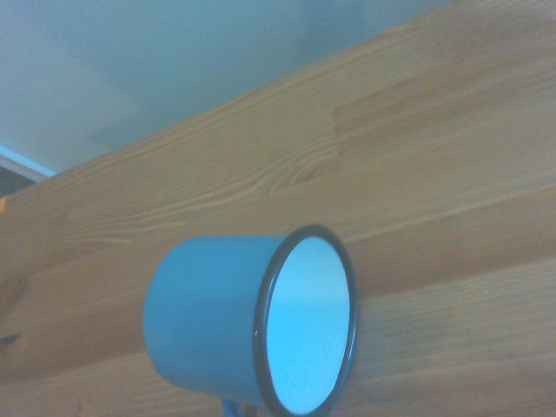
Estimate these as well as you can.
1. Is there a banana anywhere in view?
No, there isn't.
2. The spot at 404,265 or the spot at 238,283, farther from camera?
the spot at 404,265
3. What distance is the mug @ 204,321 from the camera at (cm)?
23.7 cm
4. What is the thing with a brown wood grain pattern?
A wooden surface, like a tabletop.
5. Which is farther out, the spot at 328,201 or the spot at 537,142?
the spot at 328,201
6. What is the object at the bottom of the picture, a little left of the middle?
It is a blue mug with a dark rim.
